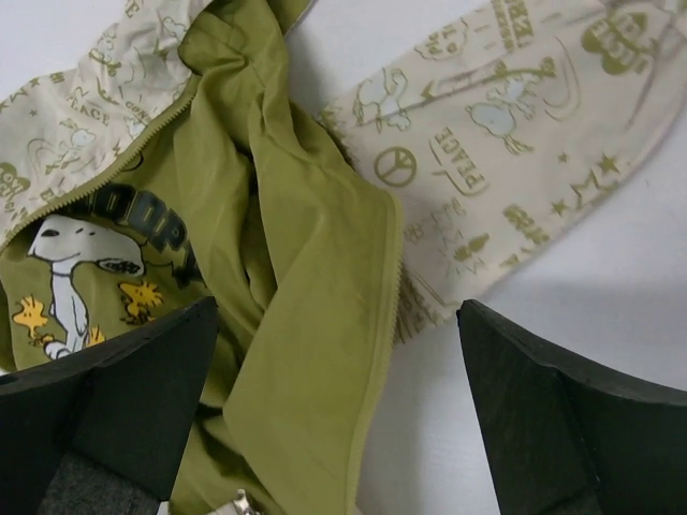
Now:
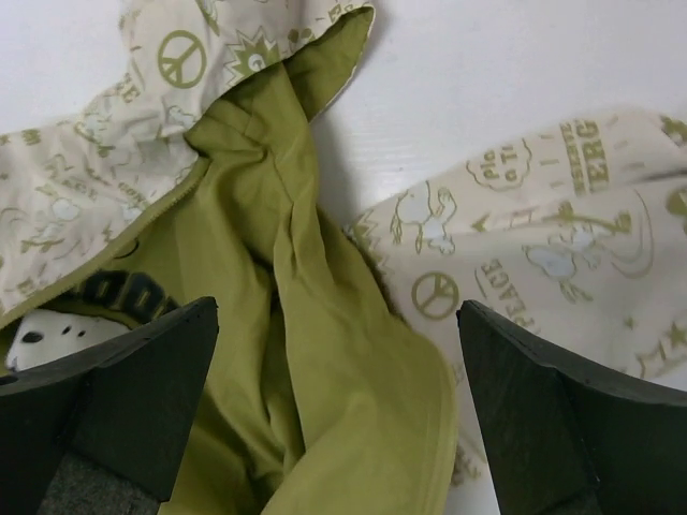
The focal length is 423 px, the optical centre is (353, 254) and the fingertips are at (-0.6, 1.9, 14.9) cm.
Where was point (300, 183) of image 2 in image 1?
[271, 70]
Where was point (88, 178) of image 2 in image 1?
[100, 100]
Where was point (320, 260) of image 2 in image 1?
[286, 124]
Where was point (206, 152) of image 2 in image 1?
[198, 71]
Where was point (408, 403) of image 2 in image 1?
[358, 218]
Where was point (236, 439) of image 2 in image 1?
[225, 326]
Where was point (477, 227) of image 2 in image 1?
[425, 96]
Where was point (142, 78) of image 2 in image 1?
out of view
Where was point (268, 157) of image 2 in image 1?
[249, 64]
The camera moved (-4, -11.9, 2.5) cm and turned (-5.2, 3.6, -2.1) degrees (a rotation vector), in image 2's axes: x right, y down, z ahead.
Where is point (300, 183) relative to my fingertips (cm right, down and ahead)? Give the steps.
Same point in image 1: (271, 70)
Lens distortion: small
Corrected for the turn = (271, 70) rotated by (5.2, -3.6, 2.1) degrees = (247, 16)
Shift in y = 16 - 183 = -167 px
Pixels from centre = 16 - 254 = -238 px
Depth = (focal length * move down - pixels from centre * move ahead) / shift = (423 * (-11.9) - (-238) * 2.5) / (-167) = (-5033.7 - (-595)) / (-167) = -4438.7 / (-167) = 26.6 cm
Right of the camera = (x - centre x) * depth / focal length = (300 - 353) * 26.6 / 423 = -3.3 cm
Down from the camera = (y - centre y) * depth / focal length = (183 - 254) * 26.6 / 423 = -4.5 cm
Offset = (right, down, depth) - fingertips = (-3.3, -4.5, 26.6) - (-0.6, 1.9, 14.9) = (-2.7, -6.4, 11.7) cm
Between the fingers? no
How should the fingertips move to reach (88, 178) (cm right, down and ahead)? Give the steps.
Same point in image 1: (100, 100)
Lens distortion: small
Corrected for the turn = (100, 100) rotated by (5.2, -3.6, 2.1) degrees = (58, 37)
Shift in y = 37 - 178 = -141 px
Pixels from centre = 37 - 254 = -217 px
Depth = (focal length * move down - pixels from centre * move ahead) / shift = (423 * (-11.9) - (-217) * 2.5) / (-141) = (-5033.7 - (-542.5)) / (-141) = -4491.2 / (-141) = 31.9 cm
Right of the camera ≈ -20.3 cm
Down from the camera ≈ -5.8 cm
Offset = (right, down, depth) - fingertips = (-20.3, -5.8, 31.9) - (-0.6, 1.9, 14.9) = (-19.7, -7.7, 17.0) cm
Between the fingers? no
